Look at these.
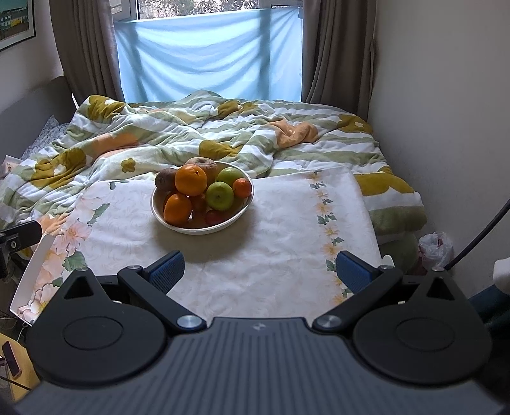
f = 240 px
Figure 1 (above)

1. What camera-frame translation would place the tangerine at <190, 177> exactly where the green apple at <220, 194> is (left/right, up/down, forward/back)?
right by 50 mm, down by 27 mm, forward by 13 mm
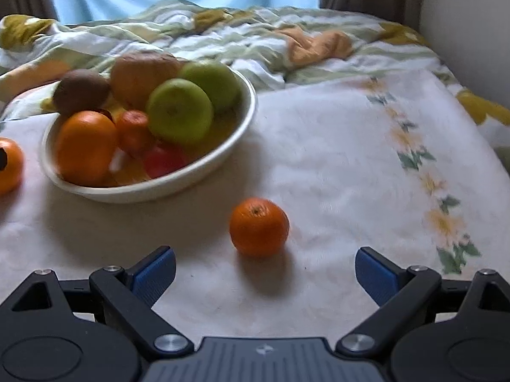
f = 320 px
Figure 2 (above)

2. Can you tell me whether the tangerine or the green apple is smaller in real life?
the tangerine
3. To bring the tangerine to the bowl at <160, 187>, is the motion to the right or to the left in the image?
left
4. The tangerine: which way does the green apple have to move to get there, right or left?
right
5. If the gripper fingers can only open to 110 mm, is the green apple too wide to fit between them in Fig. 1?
no
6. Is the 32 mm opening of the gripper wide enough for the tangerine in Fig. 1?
no
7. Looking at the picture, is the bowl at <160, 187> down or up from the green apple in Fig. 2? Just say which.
down
